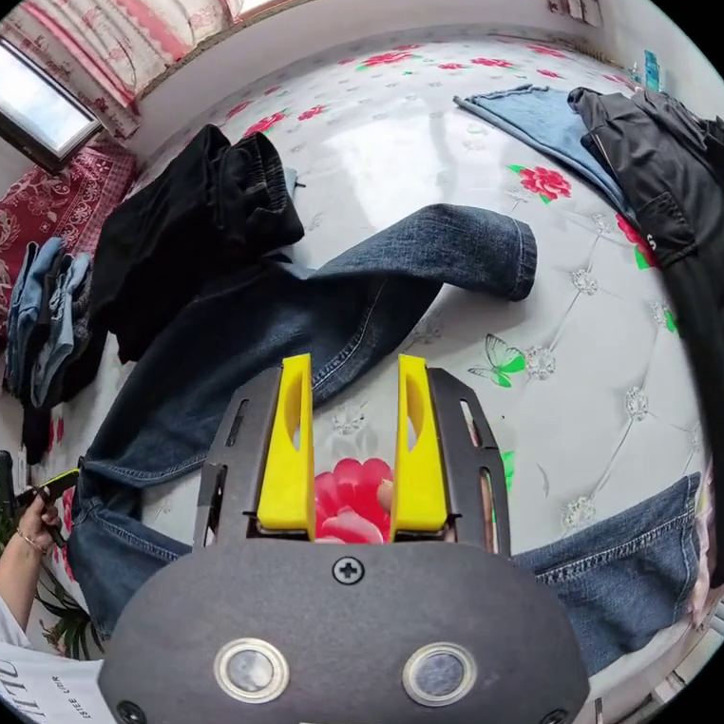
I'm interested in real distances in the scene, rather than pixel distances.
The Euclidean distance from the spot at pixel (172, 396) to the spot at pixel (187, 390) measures 3 centimeters.
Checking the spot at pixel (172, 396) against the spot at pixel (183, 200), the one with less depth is the spot at pixel (183, 200).
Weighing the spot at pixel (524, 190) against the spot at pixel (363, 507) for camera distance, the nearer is the spot at pixel (363, 507).
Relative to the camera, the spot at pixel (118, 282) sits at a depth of 26 centimeters.
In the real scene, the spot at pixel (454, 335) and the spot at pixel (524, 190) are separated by 25 centimeters, point to point.
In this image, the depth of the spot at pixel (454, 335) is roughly 25 centimeters.
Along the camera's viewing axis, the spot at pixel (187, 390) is 30 centimeters out.
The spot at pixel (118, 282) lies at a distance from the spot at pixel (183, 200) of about 16 centimeters.
